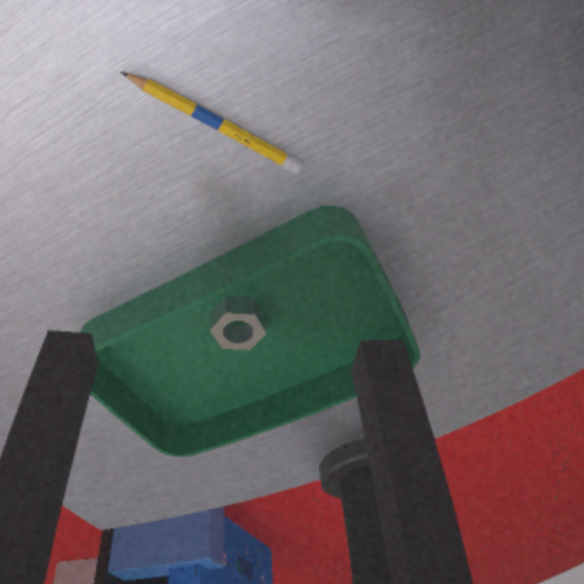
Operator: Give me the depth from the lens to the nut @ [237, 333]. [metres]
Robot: approx. 0.344 metres
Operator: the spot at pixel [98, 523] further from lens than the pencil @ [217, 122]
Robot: yes
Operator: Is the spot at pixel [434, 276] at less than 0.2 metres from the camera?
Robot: no
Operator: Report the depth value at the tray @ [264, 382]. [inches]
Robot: approx. 15.4 inches
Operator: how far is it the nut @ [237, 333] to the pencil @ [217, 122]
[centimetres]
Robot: approx. 14.8 centimetres
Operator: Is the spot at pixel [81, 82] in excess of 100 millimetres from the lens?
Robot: yes
